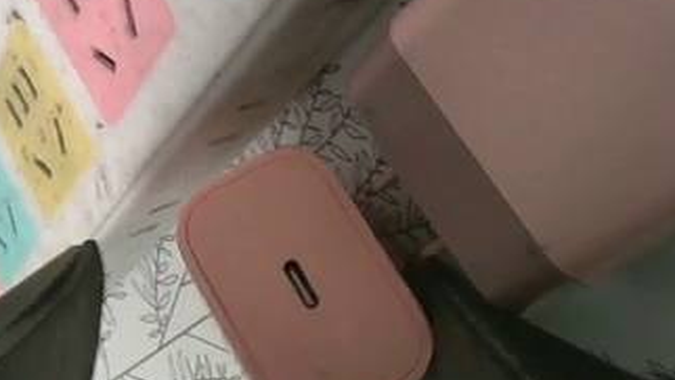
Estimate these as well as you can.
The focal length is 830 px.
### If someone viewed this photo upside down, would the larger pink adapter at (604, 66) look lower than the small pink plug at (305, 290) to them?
yes

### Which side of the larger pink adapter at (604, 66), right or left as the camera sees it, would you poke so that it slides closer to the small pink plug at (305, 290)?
right

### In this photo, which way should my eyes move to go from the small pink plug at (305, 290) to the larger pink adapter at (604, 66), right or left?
right

